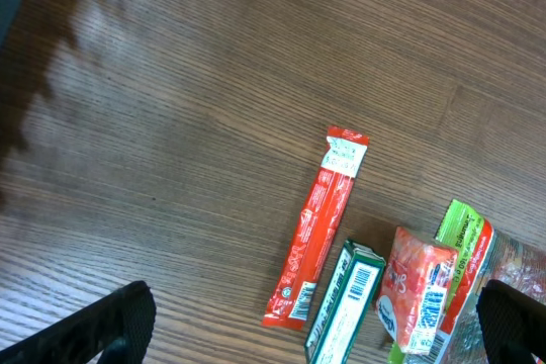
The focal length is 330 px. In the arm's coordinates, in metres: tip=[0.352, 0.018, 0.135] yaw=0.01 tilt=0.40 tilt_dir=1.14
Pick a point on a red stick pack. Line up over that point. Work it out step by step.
Red stick pack: at (321, 215)
Spot straight below the gripper: (281, 209)
Offset right in the picture ≈ 0.028 m
Offset up in the picture ≈ -0.004 m
Picture right, in the arm's axes = (cos(yaw), sin(yaw)) = (cos(0.01), sin(0.01)) = (1.000, 0.010)
Picture up, in the arm's axes = (-sin(yaw), cos(yaw)) = (-0.010, 1.000)
Move = offset right × picture right + offset up × picture up = 0.028 × (1.000, 0.010) + (-0.004) × (-0.010, 1.000) = (0.028, -0.004) m
Target = tip + move = (0.352, 0.018) + (0.028, -0.004) = (0.380, 0.014) m
Length of the move = √(0.028² + (-0.004)²) = 0.028 m
Lined up to begin with (within 0.02 m)? 0.028 ≥ 0.02, so no
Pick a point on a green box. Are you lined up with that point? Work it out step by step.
Green box: at (356, 276)
Spot straight below the gripper: (281, 209)
Offset right in the picture ≈ 0.048 m
Offset up in the picture ≈ -0.041 m
Picture right, in the arm's axes = (cos(yaw), sin(yaw)) = (cos(0.01), sin(0.01)) = (1.000, 0.010)
Picture up, in the arm's axes = (-sin(yaw), cos(yaw)) = (-0.010, 1.000)
Move = offset right × picture right + offset up × picture up = 0.048 × (1.000, 0.010) + (-0.041) × (-0.010, 1.000) = (0.048, -0.041) m
Target = tip + move = (0.352, 0.018) + (0.048, -0.041) = (0.400, -0.023) m
Length of the move = √(0.048² + (-0.041)²) = 0.063 m
Lined up (within 0.02 m)? 0.063 ≥ 0.02, so no
